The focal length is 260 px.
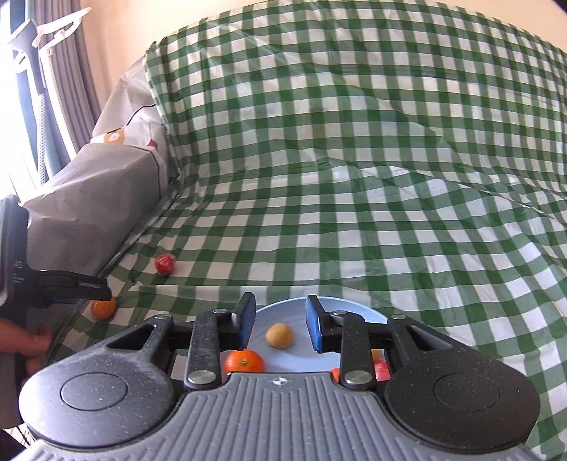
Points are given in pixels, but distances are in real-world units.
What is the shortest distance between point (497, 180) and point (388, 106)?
0.963 feet

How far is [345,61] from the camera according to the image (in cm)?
46.9

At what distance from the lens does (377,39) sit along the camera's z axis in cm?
43.4

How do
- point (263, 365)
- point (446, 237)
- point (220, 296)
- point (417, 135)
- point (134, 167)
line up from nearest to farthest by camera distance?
1. point (263, 365)
2. point (220, 296)
3. point (446, 237)
4. point (134, 167)
5. point (417, 135)

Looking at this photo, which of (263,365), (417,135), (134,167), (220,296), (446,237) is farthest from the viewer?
(417,135)

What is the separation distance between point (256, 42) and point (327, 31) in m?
0.163

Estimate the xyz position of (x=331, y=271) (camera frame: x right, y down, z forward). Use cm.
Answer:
(6.9, 4.5, 34.7)

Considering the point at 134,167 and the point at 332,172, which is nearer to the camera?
the point at 134,167

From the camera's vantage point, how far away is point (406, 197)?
0.443 meters

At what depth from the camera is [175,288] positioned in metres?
0.342

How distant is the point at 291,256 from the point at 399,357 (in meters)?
0.314

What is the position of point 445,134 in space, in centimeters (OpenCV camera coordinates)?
(37.2, -23.1, 47.9)

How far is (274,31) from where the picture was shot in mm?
467

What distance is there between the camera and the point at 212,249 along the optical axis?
41.2cm

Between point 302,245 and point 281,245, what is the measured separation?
1.26 inches

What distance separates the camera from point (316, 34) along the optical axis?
1.490ft

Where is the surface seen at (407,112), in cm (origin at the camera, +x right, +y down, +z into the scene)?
(27.8, -27.1, 48.5)

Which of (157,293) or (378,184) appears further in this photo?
(378,184)

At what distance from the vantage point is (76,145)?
63.8 cm

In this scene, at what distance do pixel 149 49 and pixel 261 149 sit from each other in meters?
0.448

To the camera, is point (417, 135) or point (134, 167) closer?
point (134, 167)

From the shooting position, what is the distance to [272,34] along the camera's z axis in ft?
1.545

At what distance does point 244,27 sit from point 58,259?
1.982 ft
